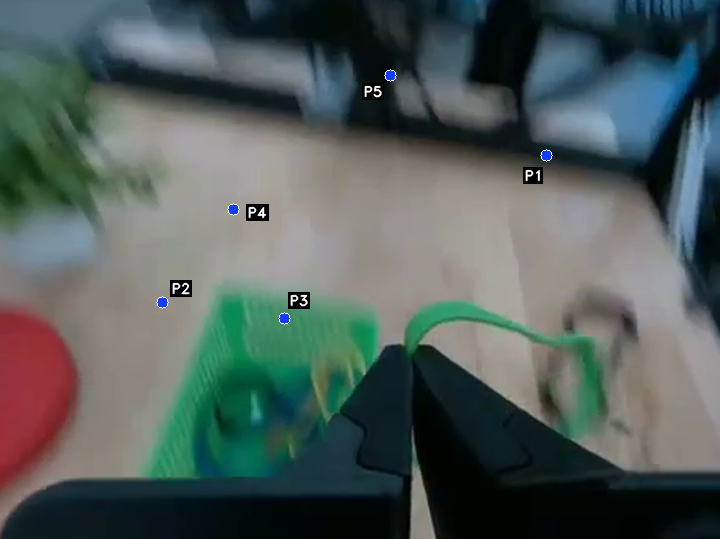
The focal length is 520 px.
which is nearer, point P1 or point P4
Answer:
point P4
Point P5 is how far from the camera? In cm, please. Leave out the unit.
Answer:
61.4
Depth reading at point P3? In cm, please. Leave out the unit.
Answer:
36.2
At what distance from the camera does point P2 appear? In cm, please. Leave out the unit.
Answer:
40.9
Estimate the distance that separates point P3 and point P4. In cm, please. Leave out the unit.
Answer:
18.2
